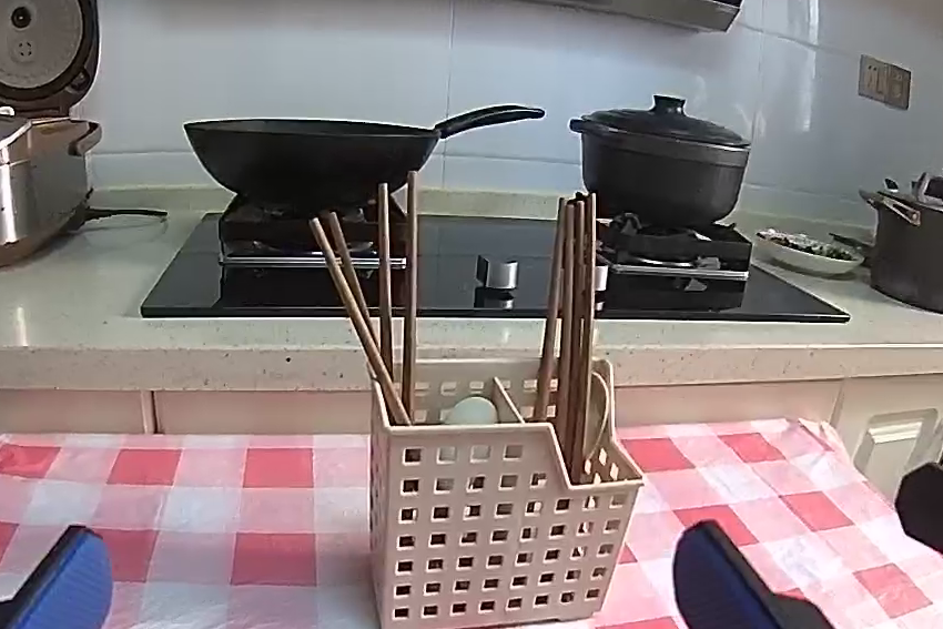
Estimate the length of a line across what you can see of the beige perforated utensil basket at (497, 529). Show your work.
True size ~ 15.8 cm
Opposite edges: (504, 362), (509, 623)
Apparent size = sqrt((509 - 504)**2 + (623 - 362)**2) = 261 px
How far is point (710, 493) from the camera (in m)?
0.533
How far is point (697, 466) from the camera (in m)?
0.575
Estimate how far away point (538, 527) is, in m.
0.358
